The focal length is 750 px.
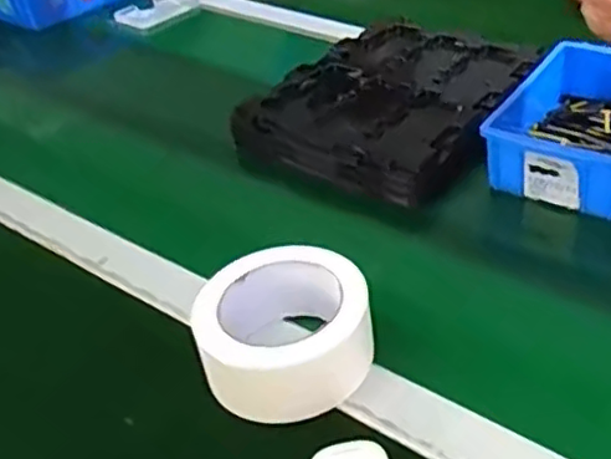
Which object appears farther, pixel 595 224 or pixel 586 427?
pixel 586 427

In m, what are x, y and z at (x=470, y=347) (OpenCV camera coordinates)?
(0.186, 0.134, 0.832)

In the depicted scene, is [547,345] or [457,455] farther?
[547,345]

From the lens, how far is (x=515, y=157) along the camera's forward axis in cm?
62.5

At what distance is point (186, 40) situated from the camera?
4.413 ft

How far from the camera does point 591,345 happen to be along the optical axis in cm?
78.8

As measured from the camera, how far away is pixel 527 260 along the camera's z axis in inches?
29.68

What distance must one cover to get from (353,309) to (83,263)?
0.282 m

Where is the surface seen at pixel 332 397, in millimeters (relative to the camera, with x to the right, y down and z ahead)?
(19, 113, 511)

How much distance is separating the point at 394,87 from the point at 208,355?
0.408 metres

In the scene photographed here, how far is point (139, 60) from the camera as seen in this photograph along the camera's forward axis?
1.310 m

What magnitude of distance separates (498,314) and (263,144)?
313 mm

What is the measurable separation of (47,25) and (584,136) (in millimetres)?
796

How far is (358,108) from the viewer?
30.59 inches

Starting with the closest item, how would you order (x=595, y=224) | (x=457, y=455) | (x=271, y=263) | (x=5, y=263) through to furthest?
(x=457, y=455)
(x=271, y=263)
(x=595, y=224)
(x=5, y=263)

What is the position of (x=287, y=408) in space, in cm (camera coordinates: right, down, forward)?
(-1.1, 11.9, 51.1)

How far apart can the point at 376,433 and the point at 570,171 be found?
0.281 metres

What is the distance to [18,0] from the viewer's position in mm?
1100

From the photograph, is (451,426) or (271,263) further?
(271,263)

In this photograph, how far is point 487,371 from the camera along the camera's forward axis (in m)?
0.838

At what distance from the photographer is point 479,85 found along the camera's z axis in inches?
29.75

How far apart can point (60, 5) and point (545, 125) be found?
74.0cm

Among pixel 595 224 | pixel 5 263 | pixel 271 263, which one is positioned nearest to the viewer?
pixel 271 263
